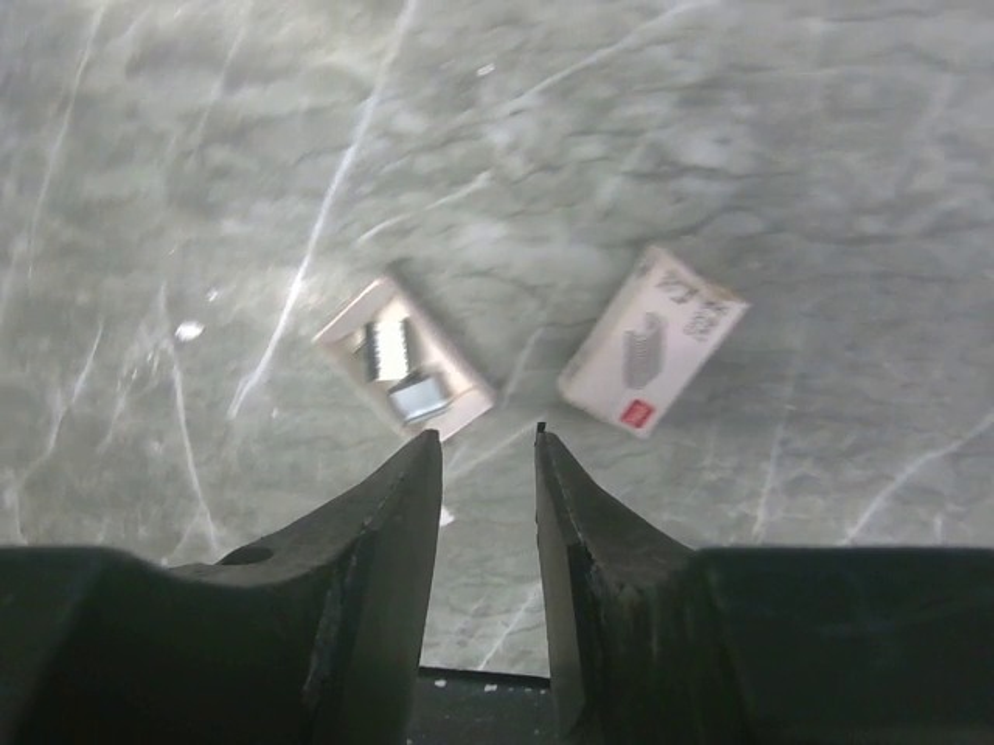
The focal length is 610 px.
How far does the camera sit from the white staple-box sleeve at column 653, row 362? Roughly is fine. Write numbers in words.
Answer:
Eighteen centimetres
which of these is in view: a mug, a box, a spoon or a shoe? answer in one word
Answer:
box
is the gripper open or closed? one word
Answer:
open
Give me the width of the white staple-box sleeve at column 653, row 362, please. Roughly is fine. Write numbers in words.
Answer:
Three centimetres
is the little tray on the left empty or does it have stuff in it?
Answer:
it has a couple of small metallic pieces in it.
